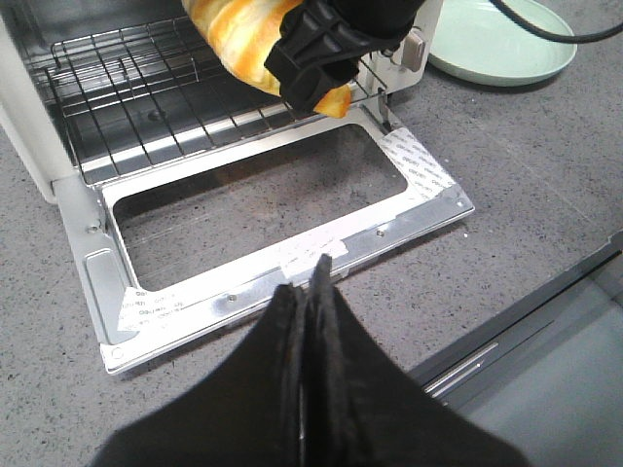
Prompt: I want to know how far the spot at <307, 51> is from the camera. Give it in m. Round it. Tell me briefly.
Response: From where the picture was taken, the spot at <307, 51> is about 0.26 meters away.

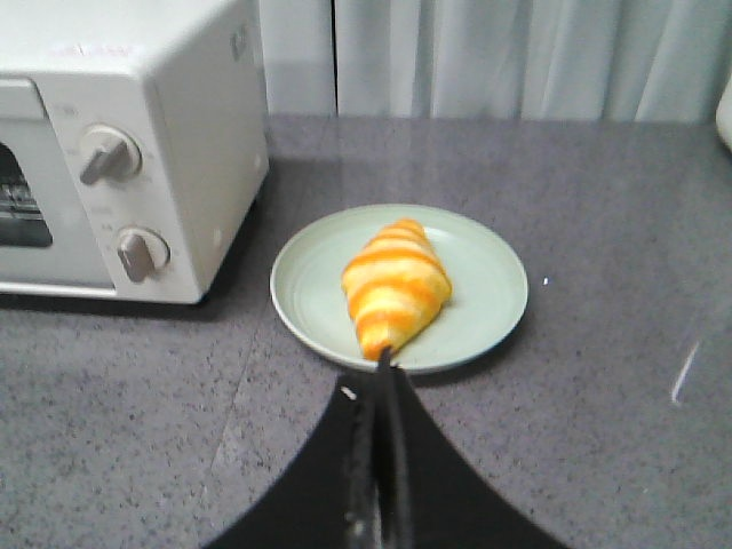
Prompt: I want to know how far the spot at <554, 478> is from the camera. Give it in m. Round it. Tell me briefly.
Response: From where the picture was taken, the spot at <554, 478> is about 0.33 meters away.

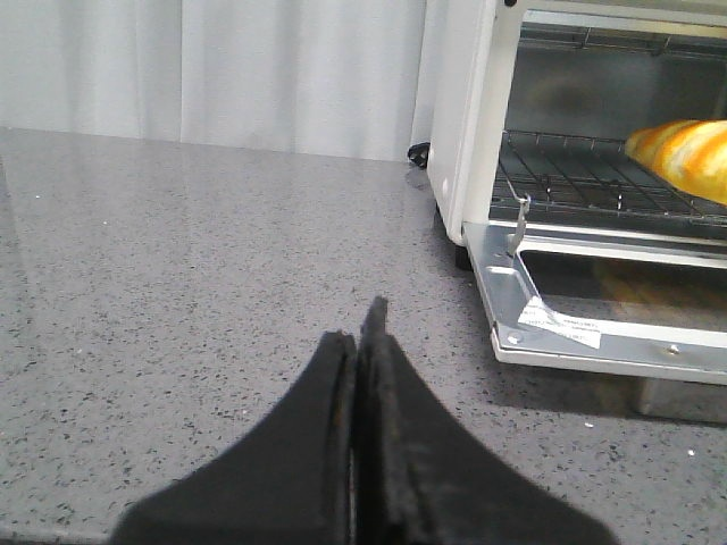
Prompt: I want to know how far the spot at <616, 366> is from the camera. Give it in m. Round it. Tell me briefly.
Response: From where the picture was taken, the spot at <616, 366> is about 0.26 meters away.

